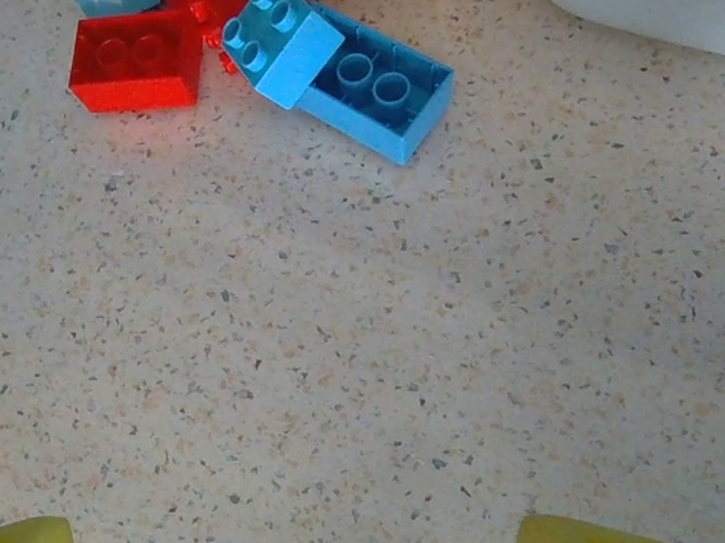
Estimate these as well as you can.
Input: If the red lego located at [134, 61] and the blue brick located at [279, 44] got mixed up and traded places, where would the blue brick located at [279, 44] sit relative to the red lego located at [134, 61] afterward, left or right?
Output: Left
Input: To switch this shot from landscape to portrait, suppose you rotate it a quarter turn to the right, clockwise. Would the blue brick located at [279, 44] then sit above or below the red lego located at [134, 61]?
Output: Below
